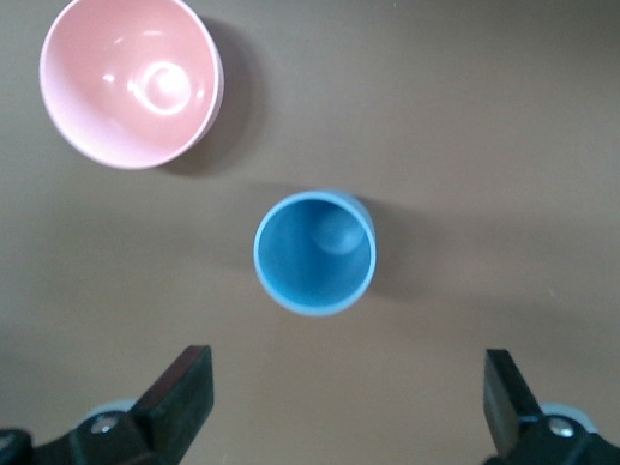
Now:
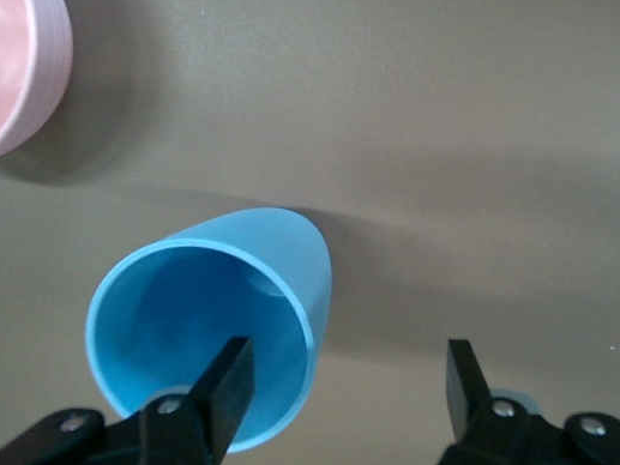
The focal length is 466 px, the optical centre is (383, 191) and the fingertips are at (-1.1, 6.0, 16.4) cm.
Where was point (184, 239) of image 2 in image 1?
[309, 193]
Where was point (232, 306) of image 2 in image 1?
[313, 251]
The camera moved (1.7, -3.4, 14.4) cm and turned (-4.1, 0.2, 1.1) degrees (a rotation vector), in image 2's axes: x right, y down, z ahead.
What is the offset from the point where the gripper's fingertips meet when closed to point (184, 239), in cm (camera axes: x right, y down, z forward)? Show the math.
Same point in image 1: (309, 193)
Lens distortion: small
Corrected for the turn = (309, 193) rotated by (4.1, -0.2, -1.1) degrees = (307, 161)
Parallax in x = 307 - 184 = 123 px
Pixels from centre = 307 - 383 = -76 px
Depth = (focal length * move right - pixels from centre * move ahead) / parallax = (466 * 1.7 - (-76) * 14.4) / 123 = (792.2 - (-1094.4)) / 123 = 1886.6 / 123 = 15.3 cm
Right of the camera = (x - centre x) * depth / focal length = (184 - 383) * 15.3 / 466 = -6.5 cm
Down from the camera = (y - centre y) * depth / focal length = (239 - 191) * 15.3 / 466 = 1.6 cm
From the fingertips = (right, down, depth) - fingertips = (-6.5, 1.6, 15.3) - (-1.1, 6.0, 16.4) = (-5.4, -4.4, -1.1) cm
Between the fingers? no
